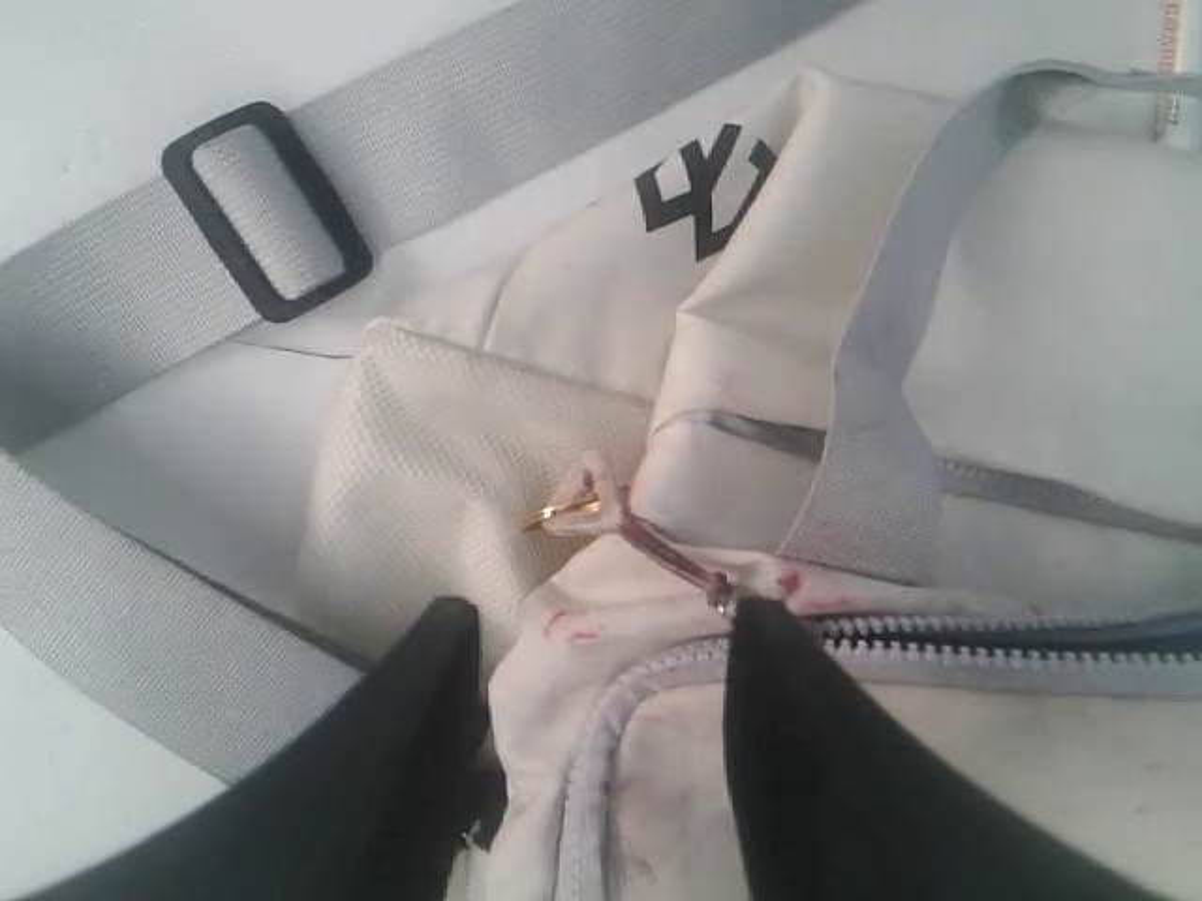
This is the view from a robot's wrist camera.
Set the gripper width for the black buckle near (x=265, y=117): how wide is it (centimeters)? 3.1 centimeters
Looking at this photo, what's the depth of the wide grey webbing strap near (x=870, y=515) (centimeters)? 20.2 centimeters
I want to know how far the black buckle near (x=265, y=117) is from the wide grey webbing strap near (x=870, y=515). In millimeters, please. 164 millimeters
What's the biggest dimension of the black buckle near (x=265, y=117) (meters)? 0.047 meters
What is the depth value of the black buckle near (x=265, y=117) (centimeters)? 21.5 centimeters
